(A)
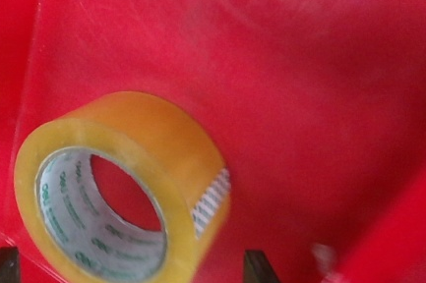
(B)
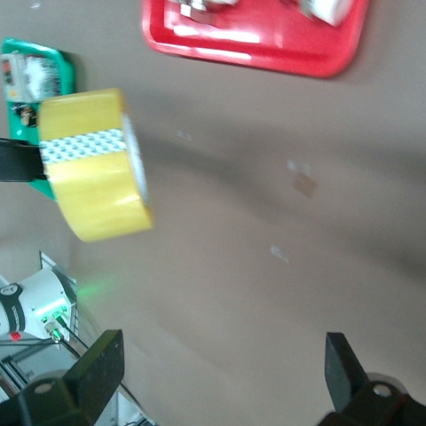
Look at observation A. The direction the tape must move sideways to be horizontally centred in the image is right.
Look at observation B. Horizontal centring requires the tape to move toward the right.
